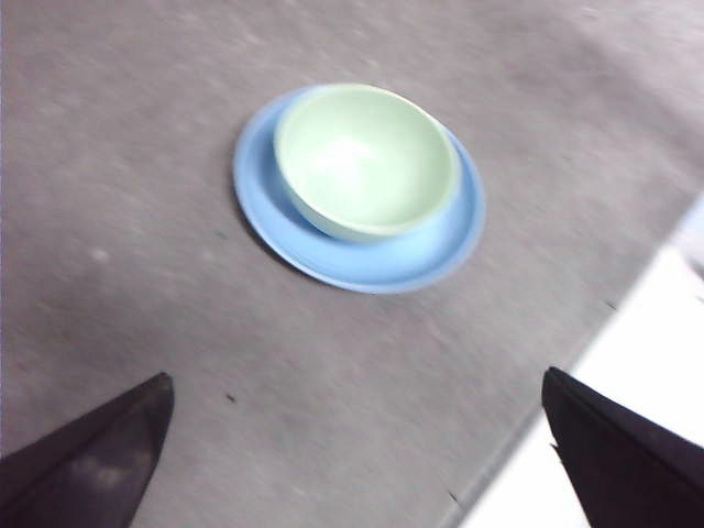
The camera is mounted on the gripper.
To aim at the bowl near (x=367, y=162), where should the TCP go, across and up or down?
6 mm right and 2 mm up
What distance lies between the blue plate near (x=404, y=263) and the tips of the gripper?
roughly 271 mm
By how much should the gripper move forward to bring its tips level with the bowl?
roughly 334 mm
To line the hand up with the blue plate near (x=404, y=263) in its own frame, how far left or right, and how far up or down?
33 mm right and 65 mm down
